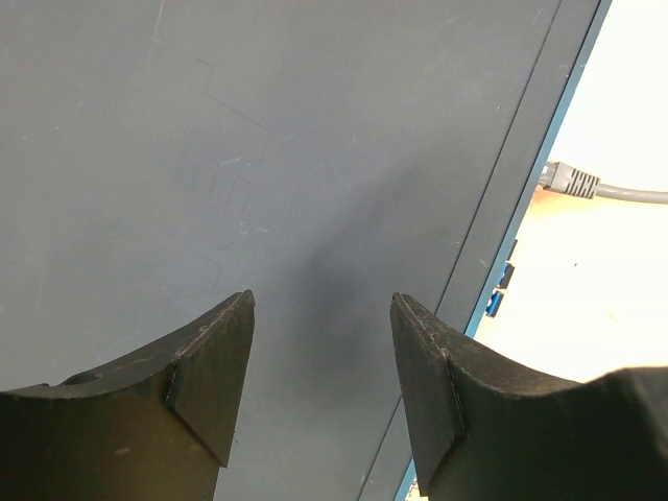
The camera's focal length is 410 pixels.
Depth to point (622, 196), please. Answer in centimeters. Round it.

22 centimeters

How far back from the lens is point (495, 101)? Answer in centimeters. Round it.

18 centimeters

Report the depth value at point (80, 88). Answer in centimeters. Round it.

21 centimeters

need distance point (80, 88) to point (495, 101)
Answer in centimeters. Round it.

20 centimeters

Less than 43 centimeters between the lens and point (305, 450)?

yes

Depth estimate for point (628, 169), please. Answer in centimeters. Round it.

22 centimeters

